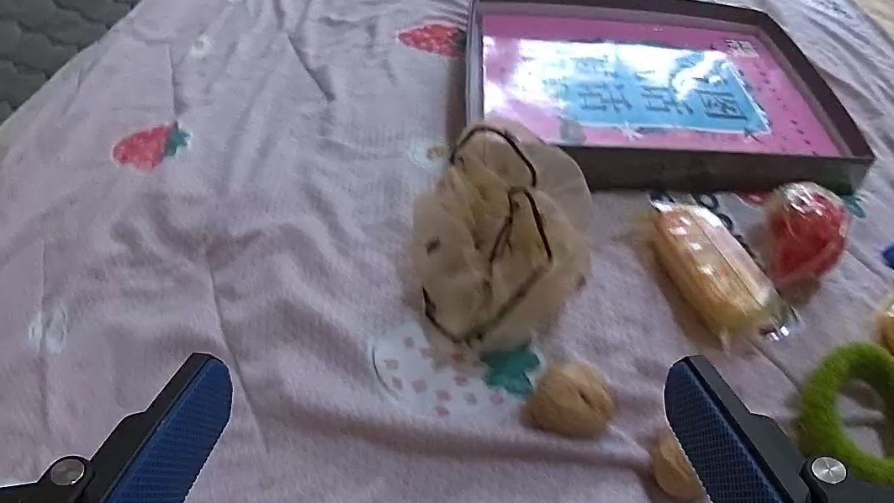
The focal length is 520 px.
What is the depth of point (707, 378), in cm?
9.6
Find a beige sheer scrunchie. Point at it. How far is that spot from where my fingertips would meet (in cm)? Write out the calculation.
Where the fingertips would meet: at (452, 343), depth ≈ 13.1 cm
Beige sheer scrunchie: at (500, 252), depth ≈ 23.5 cm
Ahead = object depth - fingertip depth = 23.5 - 13.1 = 10.4 cm
Right of the fingertips ≈ 2.2 cm
Down from the fingertips ≈ -1.5 cm
Straight-line distance = √(ahead² + right² + down²) = √(10.4² + 2.2² + (-1.5)²) = 10.7 cm
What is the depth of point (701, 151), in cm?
29.0
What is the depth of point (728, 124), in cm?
35.2
